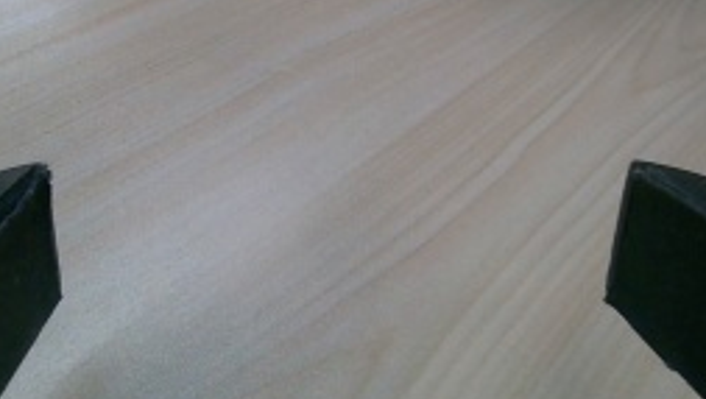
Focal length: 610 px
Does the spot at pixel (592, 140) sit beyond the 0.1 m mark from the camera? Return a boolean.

True

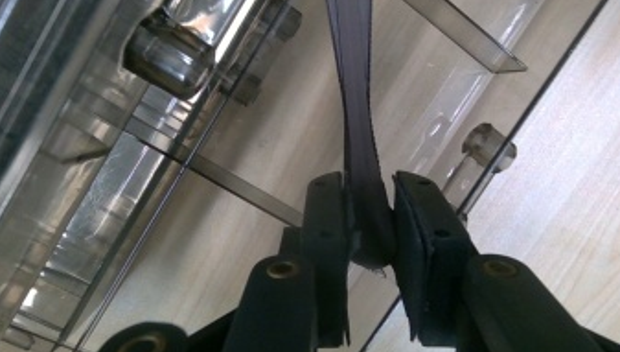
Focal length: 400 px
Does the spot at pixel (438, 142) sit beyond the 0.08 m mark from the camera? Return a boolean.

True

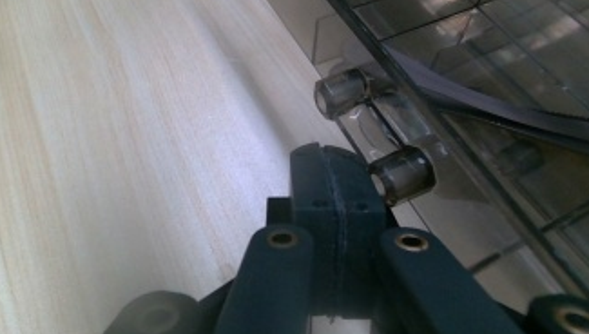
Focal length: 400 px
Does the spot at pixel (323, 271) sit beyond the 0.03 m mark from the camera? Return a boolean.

True

